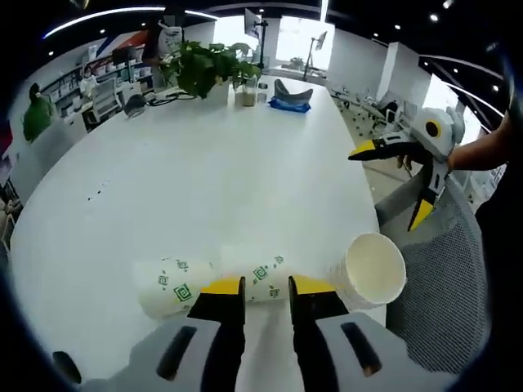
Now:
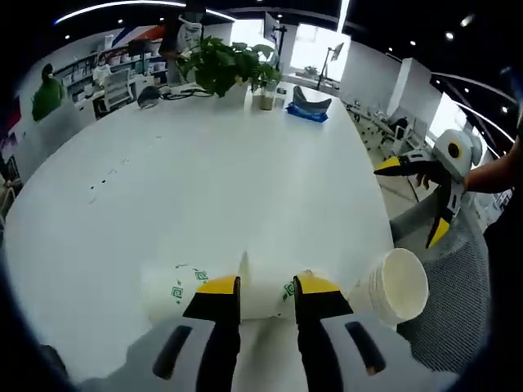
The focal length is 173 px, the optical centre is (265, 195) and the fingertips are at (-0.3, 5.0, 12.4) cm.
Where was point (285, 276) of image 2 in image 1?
[258, 263]
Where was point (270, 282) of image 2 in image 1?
[240, 268]
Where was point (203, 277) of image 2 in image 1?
[183, 266]
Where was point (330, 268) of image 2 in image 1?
[311, 255]
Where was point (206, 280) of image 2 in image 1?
[186, 269]
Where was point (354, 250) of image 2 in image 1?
[335, 236]
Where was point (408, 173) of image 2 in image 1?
[386, 156]
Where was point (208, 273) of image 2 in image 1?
[188, 262]
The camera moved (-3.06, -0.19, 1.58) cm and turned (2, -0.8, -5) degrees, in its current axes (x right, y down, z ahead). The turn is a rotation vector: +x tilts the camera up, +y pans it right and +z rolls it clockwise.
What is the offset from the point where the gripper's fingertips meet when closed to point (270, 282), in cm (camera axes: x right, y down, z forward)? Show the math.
In image 1: (240, 268)
Lens distortion: small
Without the rotation = (240, 268) rotated by (-2, 0.8, 5) degrees = (235, 273)
Parallax in x = 235 - 270 = -35 px
Pixels from centre = 235 - 265 = -30 px
Depth = (focal length × move right - pixels from centre × move ahead) / parallax = (173 × (-3.06) - (-30) × 1.58) / (-35) = (-529.38 - (-47.4)) / (-35) = -481.98 / (-35) = 13.8 cm
Right of the camera ≈ 0.5 cm
Down from the camera ≈ 7.6 cm
Offset = (right, down, depth) - fingertips = (0.5, 7.6, 13.8) - (-0.3, 5.0, 12.4) = (0.8, 2.6, 1.4) cm
Would the fingertips close on that exact spot? no
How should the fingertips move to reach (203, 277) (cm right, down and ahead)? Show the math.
In image 1: (183, 266)
Lens distortion: too large to triangulate
Estimated depth ≈ 13.3 cm
Right of the camera ≈ -5.5 cm
Down from the camera ≈ 7.2 cm
Offset = (right, down, depth) - fingertips = (-5.5, 7.2, 13.3) - (-0.3, 5.0, 12.4) = (-5.2, 2.2, 0.9) cm
Would the fingertips close on that exact spot? no
